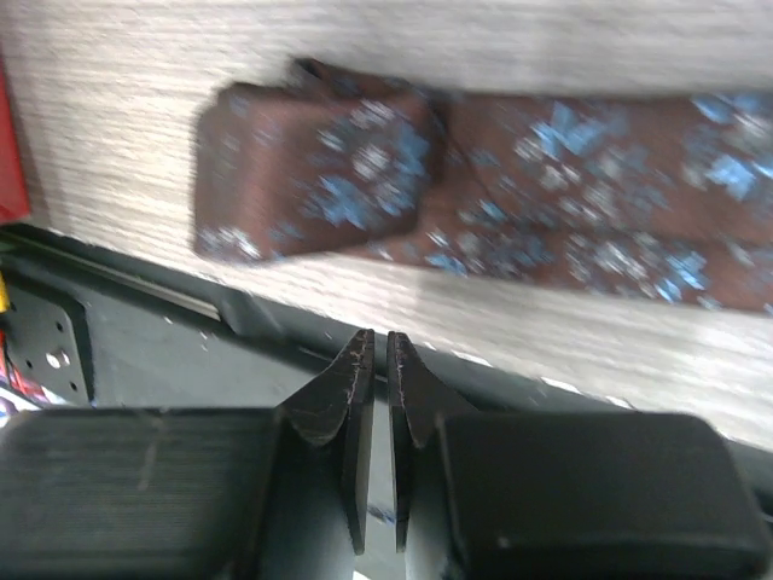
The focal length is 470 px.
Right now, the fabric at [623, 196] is 8.0 centimetres from the gripper tips.
